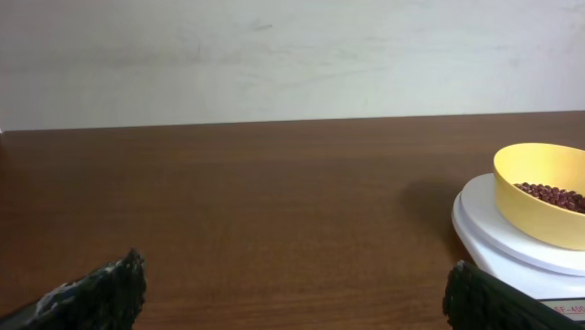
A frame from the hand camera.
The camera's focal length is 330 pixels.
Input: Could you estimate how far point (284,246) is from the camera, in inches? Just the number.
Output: 13.3
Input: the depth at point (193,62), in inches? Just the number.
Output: 22.4
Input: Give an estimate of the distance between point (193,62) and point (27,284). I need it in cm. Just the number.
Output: 39.4
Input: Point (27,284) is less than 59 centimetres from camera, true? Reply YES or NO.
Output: YES
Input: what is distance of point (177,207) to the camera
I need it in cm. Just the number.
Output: 40.4
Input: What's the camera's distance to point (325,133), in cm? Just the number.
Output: 57.0
